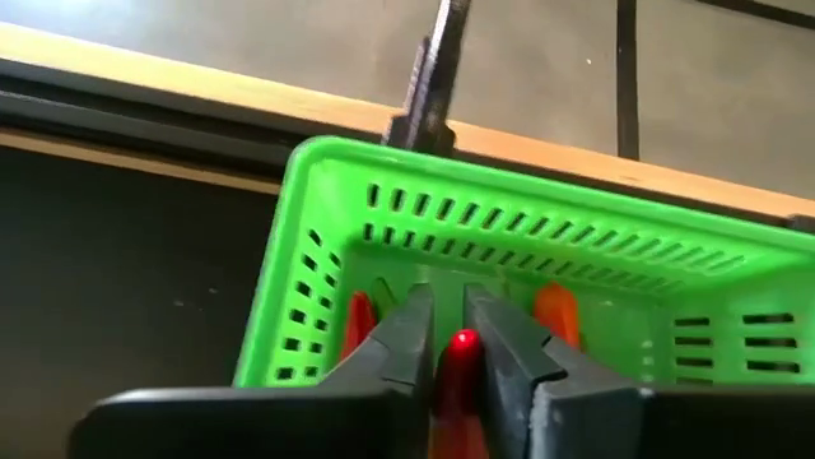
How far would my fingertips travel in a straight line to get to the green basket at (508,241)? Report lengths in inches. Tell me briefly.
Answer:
Distance from the claw tips to the green basket at (508,241) is estimated at 1.5 in.
